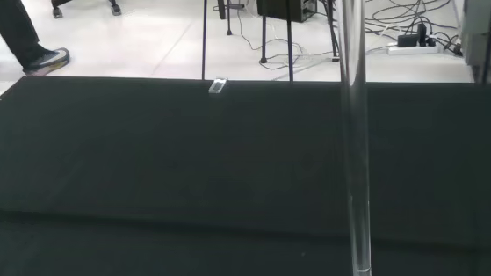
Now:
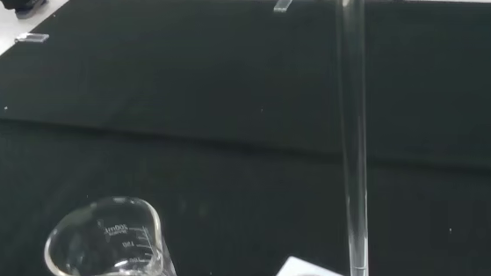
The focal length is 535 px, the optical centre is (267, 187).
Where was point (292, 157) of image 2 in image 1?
[222, 234]
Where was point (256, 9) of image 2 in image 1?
[193, 91]
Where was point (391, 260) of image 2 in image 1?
out of view
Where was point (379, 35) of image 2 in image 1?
[301, 115]
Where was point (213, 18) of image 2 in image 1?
[152, 100]
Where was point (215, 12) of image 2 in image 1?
[154, 95]
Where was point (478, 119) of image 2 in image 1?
[385, 192]
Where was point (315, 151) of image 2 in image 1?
[243, 227]
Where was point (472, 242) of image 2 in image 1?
out of view
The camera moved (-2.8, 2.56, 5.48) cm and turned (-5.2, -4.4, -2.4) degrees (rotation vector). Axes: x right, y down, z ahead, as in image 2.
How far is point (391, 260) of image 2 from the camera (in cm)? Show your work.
Match in image 1: out of view, so can't triangulate
Estimated depth ≈ 40.7 cm
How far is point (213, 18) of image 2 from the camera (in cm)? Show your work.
Match in image 1: (152, 100)
Lens distortion: small
Corrected for the turn = (152, 100) rotated by (5.2, 4.4, 2.4) degrees = (197, 47)
Disparity in y = 47 - 18 = 29 px
Pixels from centre = 47 - 187 = -140 px
Depth = (focal length × move down - pixels from centre × move ahead) / disparity = (535 × 2.56 - (-140) × 5.48) / 29 = (1369.6 - (-767.2)) / 29 = 2136.8 / 29 = 73.7 cm
